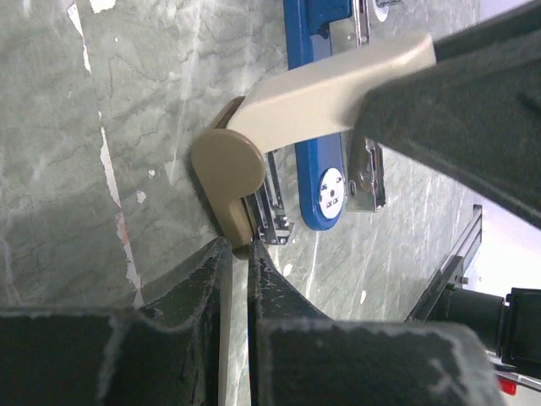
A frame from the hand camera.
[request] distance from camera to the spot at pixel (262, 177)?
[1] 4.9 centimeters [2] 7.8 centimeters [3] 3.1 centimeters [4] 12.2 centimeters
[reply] 4
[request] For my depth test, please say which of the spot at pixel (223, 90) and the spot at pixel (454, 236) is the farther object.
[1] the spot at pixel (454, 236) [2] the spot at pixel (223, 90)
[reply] 1
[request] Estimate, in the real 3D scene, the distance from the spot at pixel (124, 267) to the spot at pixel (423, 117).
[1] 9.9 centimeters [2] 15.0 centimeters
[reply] 1
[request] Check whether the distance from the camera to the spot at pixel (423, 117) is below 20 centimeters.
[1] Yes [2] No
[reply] 1
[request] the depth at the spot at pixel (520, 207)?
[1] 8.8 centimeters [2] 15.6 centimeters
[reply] 1
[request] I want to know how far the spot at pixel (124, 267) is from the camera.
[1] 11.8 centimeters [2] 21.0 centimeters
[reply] 1
